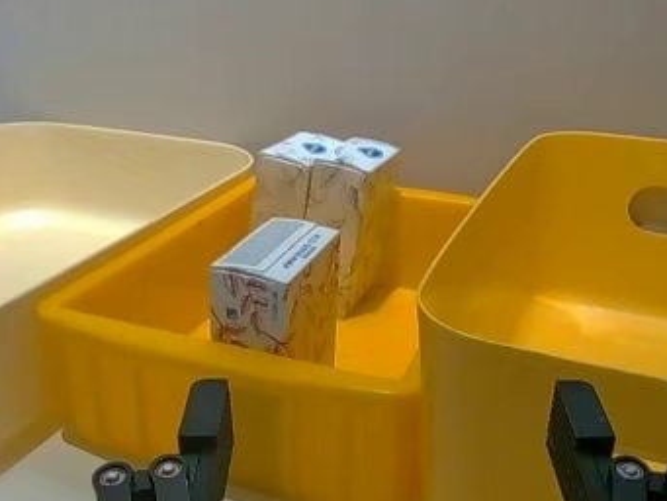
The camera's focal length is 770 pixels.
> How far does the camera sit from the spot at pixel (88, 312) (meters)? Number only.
0.363
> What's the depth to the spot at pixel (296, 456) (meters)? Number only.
0.317
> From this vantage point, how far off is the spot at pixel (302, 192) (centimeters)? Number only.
45.8
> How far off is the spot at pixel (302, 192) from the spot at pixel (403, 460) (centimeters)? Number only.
19.9
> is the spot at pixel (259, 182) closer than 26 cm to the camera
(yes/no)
no
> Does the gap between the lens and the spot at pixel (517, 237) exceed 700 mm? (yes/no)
no
